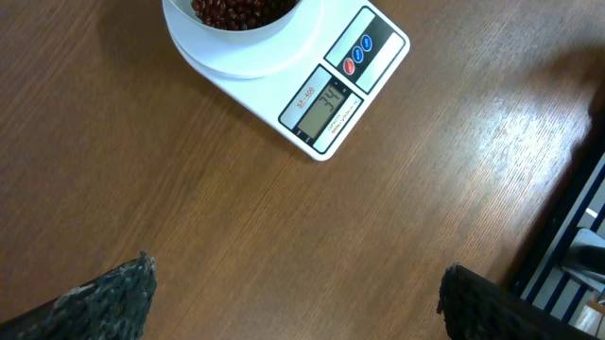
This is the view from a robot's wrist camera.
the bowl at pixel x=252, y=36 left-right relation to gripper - left
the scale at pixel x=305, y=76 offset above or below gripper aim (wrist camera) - up by 24mm
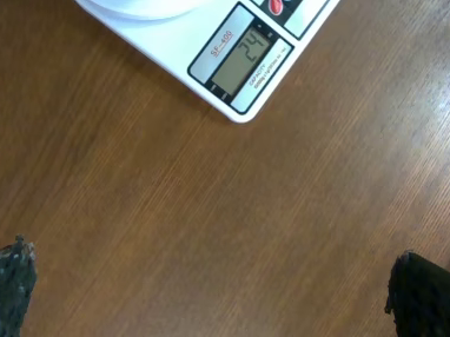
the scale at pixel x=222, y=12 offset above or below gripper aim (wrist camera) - up by 28mm
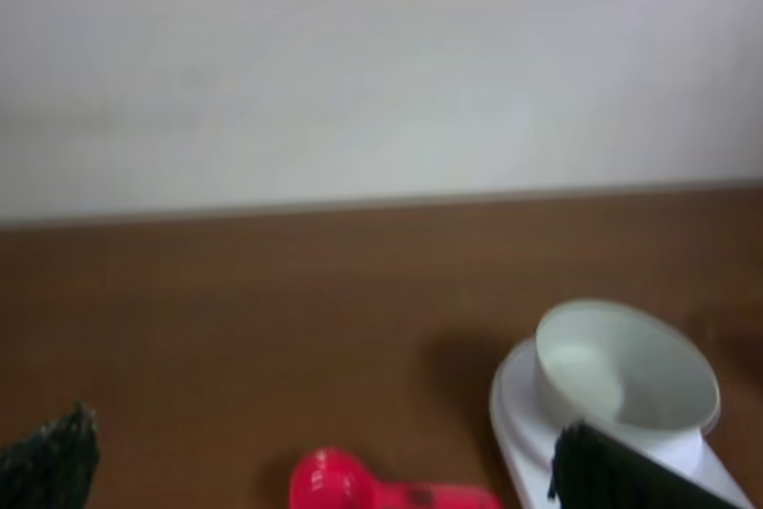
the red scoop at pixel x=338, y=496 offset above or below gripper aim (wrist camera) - down by 223mm
